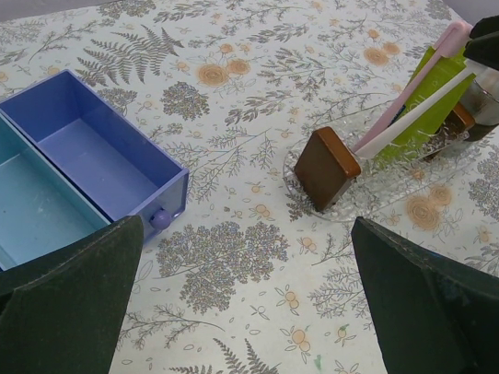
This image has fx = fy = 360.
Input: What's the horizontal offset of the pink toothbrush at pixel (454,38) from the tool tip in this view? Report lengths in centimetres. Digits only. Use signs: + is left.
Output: -16.2
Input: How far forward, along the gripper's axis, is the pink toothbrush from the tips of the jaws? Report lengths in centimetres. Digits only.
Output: 19.0
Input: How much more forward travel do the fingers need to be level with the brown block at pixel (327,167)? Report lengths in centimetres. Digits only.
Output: 15.6
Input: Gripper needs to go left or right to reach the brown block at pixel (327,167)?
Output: right
